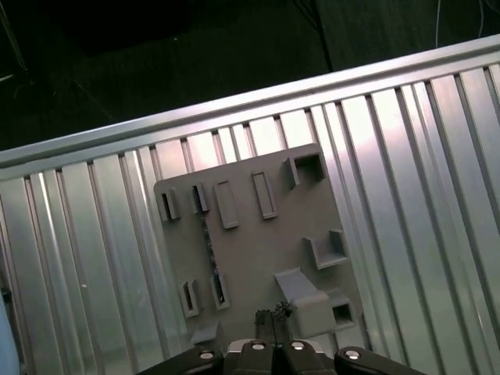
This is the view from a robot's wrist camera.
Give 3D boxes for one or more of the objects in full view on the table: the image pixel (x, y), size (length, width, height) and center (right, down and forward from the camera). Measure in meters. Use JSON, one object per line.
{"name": "gray plastic board", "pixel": [245, 237], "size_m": [0.206, 0.203, 0.143], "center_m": [0.010, 0.065, 0.303]}

